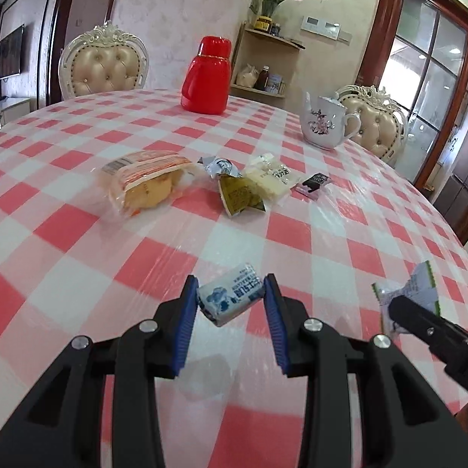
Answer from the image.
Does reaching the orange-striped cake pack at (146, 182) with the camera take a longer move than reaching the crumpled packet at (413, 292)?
yes
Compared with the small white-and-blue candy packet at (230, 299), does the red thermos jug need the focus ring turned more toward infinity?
yes
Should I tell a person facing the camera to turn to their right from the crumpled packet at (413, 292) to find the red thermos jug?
yes
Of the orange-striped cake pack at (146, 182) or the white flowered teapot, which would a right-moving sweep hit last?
the white flowered teapot
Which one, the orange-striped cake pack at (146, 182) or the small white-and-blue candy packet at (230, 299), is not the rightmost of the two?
the orange-striped cake pack
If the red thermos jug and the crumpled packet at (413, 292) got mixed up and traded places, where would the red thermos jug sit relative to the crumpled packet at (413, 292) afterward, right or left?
right
